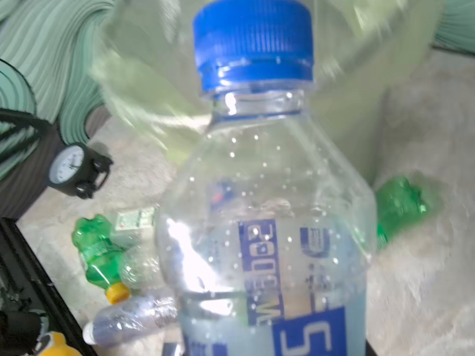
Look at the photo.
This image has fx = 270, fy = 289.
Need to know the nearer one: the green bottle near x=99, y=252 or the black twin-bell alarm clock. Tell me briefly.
Looks like the green bottle.
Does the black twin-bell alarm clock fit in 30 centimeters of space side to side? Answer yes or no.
yes
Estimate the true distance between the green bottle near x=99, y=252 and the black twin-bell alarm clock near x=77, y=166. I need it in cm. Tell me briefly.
~24.1 centimeters
